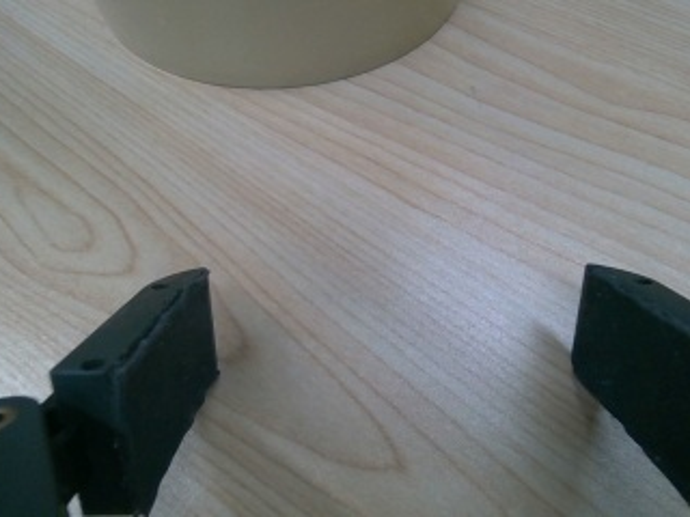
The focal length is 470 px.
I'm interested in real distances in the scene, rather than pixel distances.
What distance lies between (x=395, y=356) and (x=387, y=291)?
0.052ft

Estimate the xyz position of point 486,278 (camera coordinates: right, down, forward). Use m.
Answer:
(0.034, 0.005, 0.113)

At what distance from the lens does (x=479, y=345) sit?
10.5 cm

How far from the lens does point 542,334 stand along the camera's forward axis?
0.347 ft

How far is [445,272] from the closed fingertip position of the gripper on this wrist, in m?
0.014

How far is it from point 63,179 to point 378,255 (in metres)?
0.089

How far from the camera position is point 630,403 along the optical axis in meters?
0.075

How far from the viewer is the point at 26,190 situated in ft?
0.419

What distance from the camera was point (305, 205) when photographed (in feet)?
0.408

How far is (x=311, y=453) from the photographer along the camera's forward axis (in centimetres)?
9.4

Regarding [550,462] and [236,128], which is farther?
[236,128]

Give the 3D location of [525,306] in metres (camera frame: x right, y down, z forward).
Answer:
(0.042, 0.011, 0.109)

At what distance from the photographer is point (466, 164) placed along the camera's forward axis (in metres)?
0.130

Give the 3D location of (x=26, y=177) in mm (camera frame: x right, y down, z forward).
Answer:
(-88, -22, 130)

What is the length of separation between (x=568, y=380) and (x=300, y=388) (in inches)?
2.29

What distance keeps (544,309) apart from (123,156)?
0.119 meters

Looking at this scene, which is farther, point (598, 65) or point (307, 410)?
point (598, 65)

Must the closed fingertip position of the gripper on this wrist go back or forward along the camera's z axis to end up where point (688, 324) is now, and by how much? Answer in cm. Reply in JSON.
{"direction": "back", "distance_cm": 4.6}

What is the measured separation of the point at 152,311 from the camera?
68 millimetres

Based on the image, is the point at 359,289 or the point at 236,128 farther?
the point at 236,128

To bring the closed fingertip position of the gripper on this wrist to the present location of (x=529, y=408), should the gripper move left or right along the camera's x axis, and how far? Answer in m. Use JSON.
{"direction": "right", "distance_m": 0.028}

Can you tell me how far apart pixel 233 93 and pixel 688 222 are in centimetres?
13.4

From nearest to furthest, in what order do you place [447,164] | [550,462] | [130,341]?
1. [130,341]
2. [550,462]
3. [447,164]

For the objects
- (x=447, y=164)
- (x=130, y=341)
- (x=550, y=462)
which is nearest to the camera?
(x=130, y=341)

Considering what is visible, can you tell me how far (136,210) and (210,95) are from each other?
0.045m

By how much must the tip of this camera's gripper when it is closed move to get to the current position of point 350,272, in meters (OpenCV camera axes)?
(-0.010, -0.003, 0.002)

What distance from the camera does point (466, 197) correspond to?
125 millimetres
